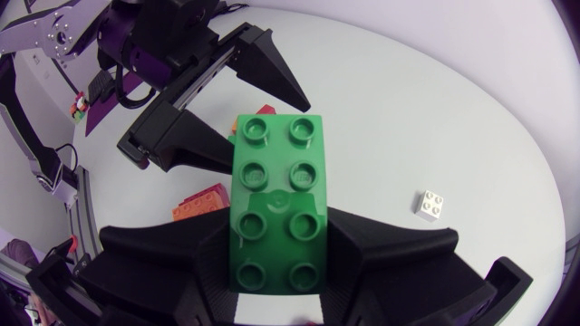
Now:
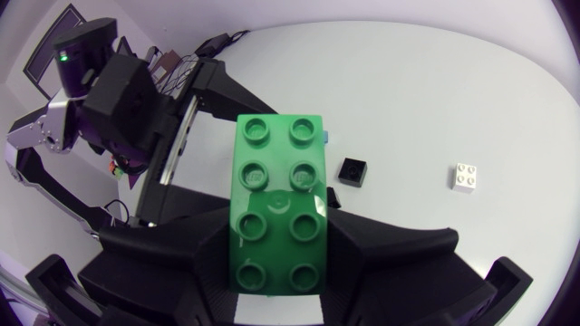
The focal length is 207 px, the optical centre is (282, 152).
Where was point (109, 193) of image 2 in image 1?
[64, 136]
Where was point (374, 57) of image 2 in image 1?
[367, 67]
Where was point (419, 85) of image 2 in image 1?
[404, 106]
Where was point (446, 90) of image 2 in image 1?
[430, 119]
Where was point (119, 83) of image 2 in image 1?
moved
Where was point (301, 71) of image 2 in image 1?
[290, 57]
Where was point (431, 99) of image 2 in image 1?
[414, 123]
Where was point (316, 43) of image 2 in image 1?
[313, 36]
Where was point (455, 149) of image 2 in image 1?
[426, 177]
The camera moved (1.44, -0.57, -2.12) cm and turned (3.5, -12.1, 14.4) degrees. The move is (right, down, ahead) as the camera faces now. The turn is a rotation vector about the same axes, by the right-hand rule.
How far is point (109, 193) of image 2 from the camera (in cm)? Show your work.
Match in image 1: (64, 136)
Lens distortion: too large to triangulate
Depth ≈ 184.9 cm
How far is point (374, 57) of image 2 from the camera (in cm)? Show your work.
Match in image 1: (367, 67)
Lens distortion: too large to triangulate
Depth ≈ 39.0 cm
